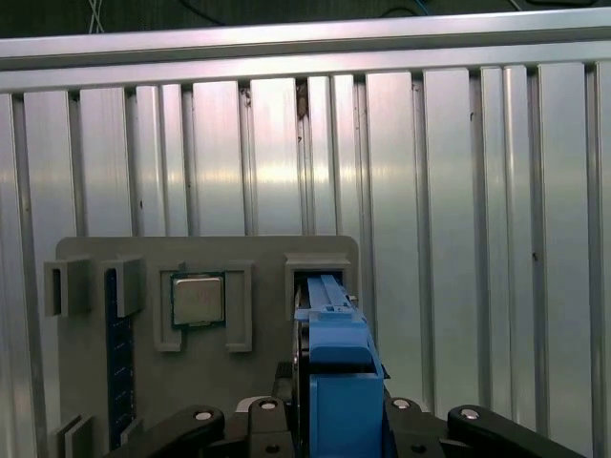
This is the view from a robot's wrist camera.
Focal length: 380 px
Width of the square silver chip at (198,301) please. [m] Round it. About 0.03 m
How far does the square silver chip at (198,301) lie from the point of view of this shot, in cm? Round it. About 25 cm
